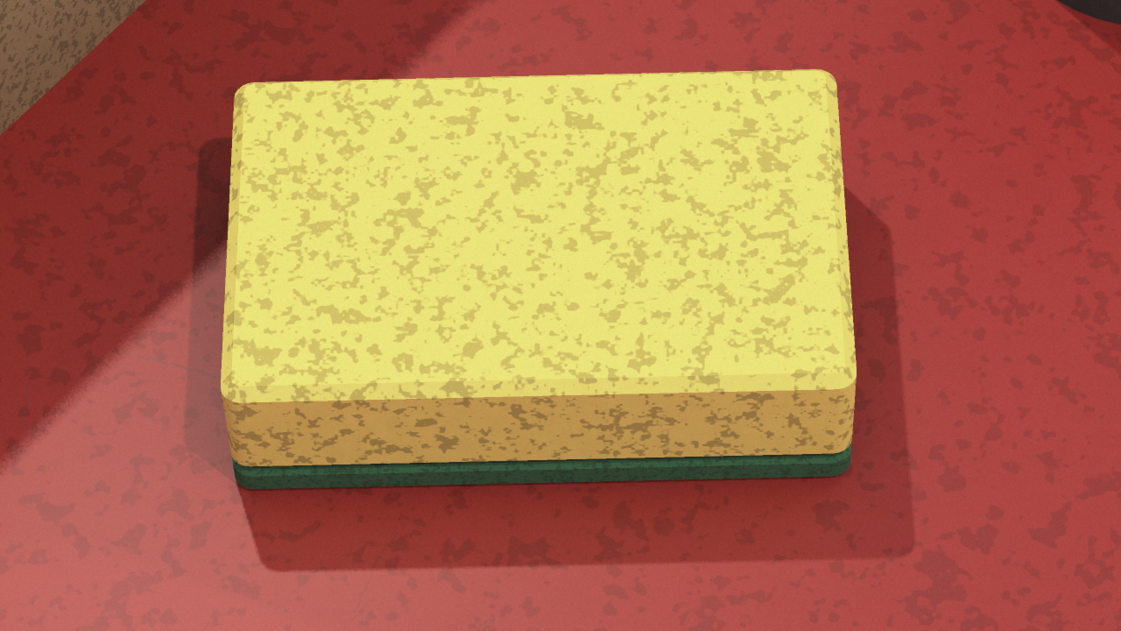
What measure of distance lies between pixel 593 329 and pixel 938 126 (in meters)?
0.10

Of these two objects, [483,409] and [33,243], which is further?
[33,243]

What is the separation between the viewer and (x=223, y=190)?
71.7 centimetres

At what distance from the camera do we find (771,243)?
670mm

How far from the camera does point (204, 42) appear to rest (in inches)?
29.04

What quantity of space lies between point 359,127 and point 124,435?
0.07 meters

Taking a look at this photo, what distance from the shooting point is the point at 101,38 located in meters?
0.74

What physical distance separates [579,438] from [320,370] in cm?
4.6

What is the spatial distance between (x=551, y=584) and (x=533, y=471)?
0.068 feet

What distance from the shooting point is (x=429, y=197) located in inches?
26.68

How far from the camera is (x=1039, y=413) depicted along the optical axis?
0.68 metres

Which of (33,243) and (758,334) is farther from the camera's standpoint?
(33,243)

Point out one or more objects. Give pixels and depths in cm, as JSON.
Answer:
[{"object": "sponge", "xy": [538, 280], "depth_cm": 66.7}]

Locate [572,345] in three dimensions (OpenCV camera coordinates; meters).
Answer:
(0.002, 0.005, 0.658)

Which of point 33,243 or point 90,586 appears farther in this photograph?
point 33,243

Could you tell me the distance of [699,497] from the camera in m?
0.68

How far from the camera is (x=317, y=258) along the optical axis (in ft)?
2.20

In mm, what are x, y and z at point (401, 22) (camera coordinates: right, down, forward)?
(-30, -55, 740)
